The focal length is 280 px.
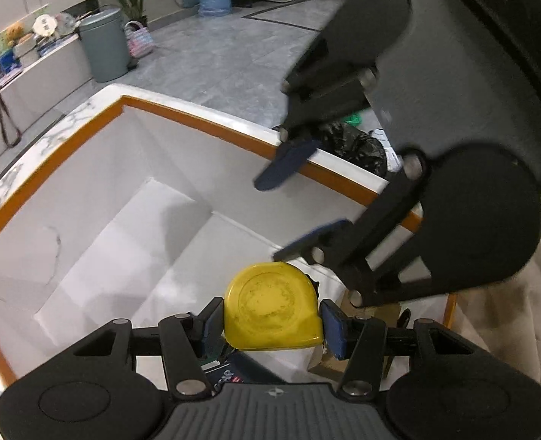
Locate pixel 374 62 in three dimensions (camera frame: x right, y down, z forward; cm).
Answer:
(3.9, -6.1, 9.2)

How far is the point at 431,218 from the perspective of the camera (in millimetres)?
80

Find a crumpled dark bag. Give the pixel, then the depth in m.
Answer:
[354, 147], 0.639 m

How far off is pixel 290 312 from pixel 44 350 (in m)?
0.24

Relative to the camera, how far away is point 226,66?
1.31 metres

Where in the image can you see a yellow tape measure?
(274,310)

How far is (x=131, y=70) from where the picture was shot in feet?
4.37

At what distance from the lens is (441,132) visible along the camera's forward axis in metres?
0.07

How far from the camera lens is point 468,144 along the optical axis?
0.07m

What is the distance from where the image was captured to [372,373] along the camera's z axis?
0.206ft

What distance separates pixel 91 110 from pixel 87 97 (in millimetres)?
1137

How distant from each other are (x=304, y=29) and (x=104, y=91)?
182.1cm

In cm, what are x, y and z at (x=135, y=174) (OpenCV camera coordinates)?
(-14.6, -5.1, 28.0)

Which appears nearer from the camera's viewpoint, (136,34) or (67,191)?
(67,191)

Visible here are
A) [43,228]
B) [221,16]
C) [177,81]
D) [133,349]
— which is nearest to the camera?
[133,349]

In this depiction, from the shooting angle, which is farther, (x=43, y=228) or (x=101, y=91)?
(x=101, y=91)

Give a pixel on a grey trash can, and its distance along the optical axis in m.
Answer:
[105,48], 1.120 m

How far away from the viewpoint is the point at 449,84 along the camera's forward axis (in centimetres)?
6.9

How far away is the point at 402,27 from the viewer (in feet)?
0.26

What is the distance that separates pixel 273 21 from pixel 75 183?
7.363 feet
